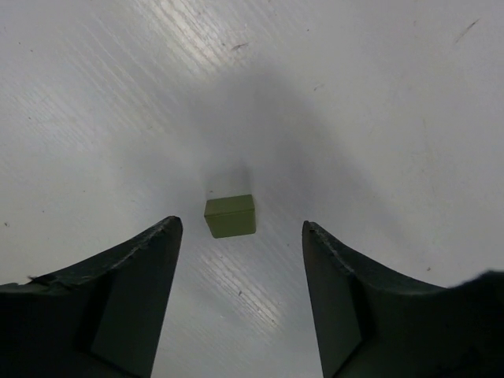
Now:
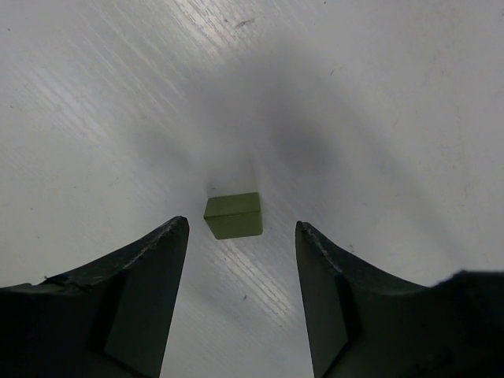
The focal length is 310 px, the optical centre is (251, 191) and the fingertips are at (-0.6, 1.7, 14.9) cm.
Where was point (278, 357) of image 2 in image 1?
[271, 350]
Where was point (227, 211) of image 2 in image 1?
[224, 210]
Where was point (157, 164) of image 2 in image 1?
[162, 170]
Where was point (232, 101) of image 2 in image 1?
[229, 114]
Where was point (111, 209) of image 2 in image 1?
[117, 211]
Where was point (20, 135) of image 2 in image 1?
[36, 144]
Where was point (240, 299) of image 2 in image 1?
[235, 295]
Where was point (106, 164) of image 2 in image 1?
[115, 169]
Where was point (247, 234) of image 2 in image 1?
[242, 232]
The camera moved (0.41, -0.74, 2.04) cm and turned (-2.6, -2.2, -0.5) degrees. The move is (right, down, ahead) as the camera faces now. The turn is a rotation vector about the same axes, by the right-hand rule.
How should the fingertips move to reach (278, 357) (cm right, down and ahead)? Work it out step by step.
Match in image 1: (271, 350)
Lens distortion: small
Corrected for the turn = (271, 350) rotated by (2.6, 2.2, 0.5) degrees = (281, 333)
Disparity in y = 333 − 357 = -24 px
Pixels from centre = 333 − 191 = 142 px
Depth = (focal length × move down − pixels from centre × move ahead) / disparity = (310 × (-0.74) − 142 × 2.04) / (-24) = (-229.4 − 289.68) / (-24) = -519.08 / (-24) = 21.6 cm
Right of the camera = (x − centre x) × depth / focal length = (278 − 251) × 21.6 / 310 = 1.9 cm
Down from the camera = (y − centre y) × depth / focal length = (357 − 191) × 21.6 / 310 = 11.6 cm
Offset = (right, down, depth) − fingertips = (1.9, 11.6, 21.6) − (-0.6, 1.7, 14.9) = (2.5, 9.9, 6.7) cm
Between the fingers? no
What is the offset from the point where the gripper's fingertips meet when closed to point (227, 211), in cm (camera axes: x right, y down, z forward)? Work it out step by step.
Match in image 1: (224, 210)
Lens distortion: small
Corrected for the turn = (224, 210) rotated by (2.6, 2.2, 0.5) degrees = (236, 196)
Disparity in y = 196 − 211 = -15 px
Pixels from centre = 196 − 191 = 5 px
Depth = (focal length × move down − pixels from centre × move ahead) / disparity = (310 × (-0.74) − 5 × 2.04) / (-15) = (-229.4 − 10.2) / (-15) = -239.6 / (-15) = 16.0 cm
Right of the camera = (x − centre x) × depth / focal length = (227 − 251) × 16.0 / 310 = -1.2 cm
Down from the camera = (y − centre y) × depth / focal length = (211 − 191) × 16.0 / 310 = 1.0 cm
Offset = (right, down, depth) − fingertips = (-1.2, 1.0, 16.0) − (-0.6, 1.7, 14.9) = (-0.6, -0.7, 1.1) cm
Between the fingers? maybe
